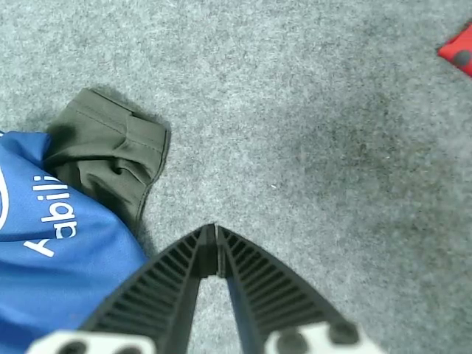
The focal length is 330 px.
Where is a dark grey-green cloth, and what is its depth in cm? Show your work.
Location: (108, 153)
Opposite edges: (50, 125), (153, 182)
Size in pixels = √((153 − 50)² + (182 − 125)²) = 118 px
True size ≈ 8.5 cm
Depth = focal length × true size ÷ size in pixels = 330 × 8.5 ÷ 118 = 23.8 cm
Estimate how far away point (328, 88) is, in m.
0.220
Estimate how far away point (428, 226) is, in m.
0.206
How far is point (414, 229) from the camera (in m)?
0.207
